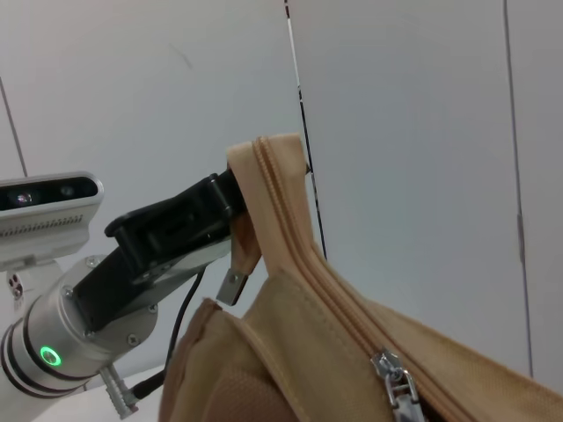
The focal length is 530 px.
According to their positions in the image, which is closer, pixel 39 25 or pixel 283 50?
pixel 39 25

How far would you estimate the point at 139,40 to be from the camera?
740 mm

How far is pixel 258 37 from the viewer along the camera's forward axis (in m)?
0.807

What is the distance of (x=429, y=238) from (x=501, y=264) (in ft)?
0.362

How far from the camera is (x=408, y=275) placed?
2.398ft

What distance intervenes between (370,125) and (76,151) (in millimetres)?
403

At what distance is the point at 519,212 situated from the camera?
539mm

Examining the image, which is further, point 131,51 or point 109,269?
point 131,51

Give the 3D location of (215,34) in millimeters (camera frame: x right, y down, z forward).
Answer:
(-104, -259, 781)

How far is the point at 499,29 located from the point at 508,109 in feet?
0.249

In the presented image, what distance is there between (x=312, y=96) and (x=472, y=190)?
336 mm

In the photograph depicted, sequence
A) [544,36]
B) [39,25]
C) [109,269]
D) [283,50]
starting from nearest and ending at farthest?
[109,269] < [544,36] < [39,25] < [283,50]

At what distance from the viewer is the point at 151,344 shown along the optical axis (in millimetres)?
806

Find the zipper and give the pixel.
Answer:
[317,272]

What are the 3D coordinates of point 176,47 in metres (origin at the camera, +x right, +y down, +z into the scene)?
(-0.157, -0.235, 0.761)

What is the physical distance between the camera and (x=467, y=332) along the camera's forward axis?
0.653 metres

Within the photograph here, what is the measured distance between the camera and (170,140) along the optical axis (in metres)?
0.780

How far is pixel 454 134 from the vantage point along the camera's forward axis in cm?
59.3
